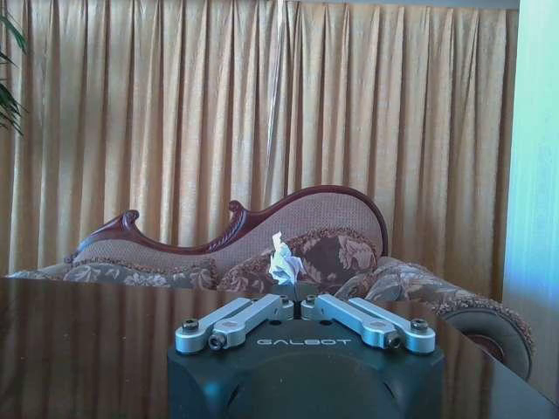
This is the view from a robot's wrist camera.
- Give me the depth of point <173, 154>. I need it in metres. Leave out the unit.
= 2.331
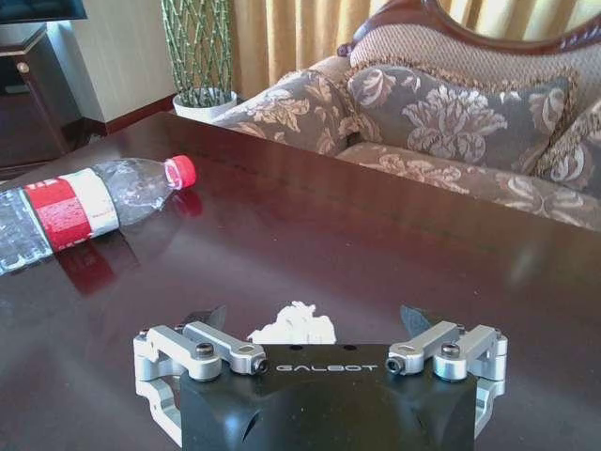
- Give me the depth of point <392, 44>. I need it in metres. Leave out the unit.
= 1.333
